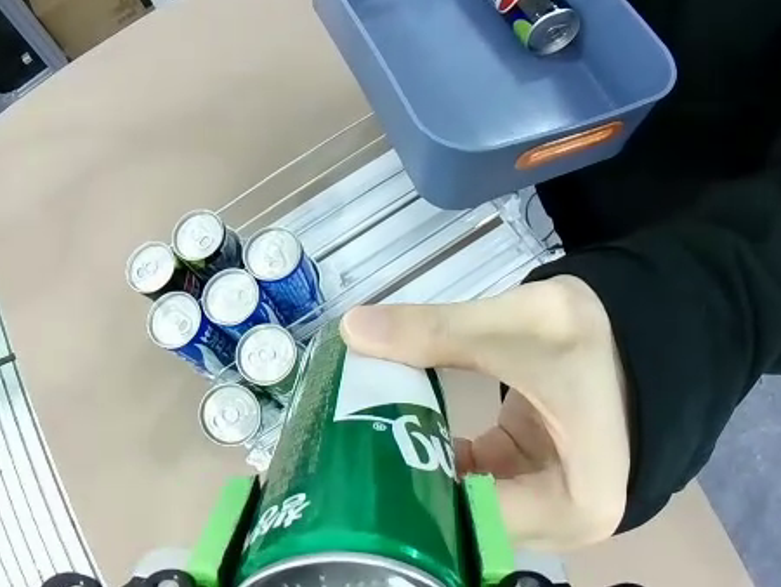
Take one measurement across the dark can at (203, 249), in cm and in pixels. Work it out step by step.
Physical size ≈ 5.1 cm
Endpoints: (187, 266), (227, 226)
Size in the image = √((227 - 187)² + (266 - 226)²) = 57 px
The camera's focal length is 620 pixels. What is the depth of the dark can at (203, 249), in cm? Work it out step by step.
Distance = focal length × physical size / size in the image = 620 × 5.1 / 57 = 55.5 cm
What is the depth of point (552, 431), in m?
0.203
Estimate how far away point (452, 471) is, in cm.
13.9
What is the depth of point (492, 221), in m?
0.653
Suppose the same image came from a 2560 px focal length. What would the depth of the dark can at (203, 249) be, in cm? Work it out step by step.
Distance = focal length × physical size / size in the image = 2560 × 5.1 / 57 = 229.1 cm
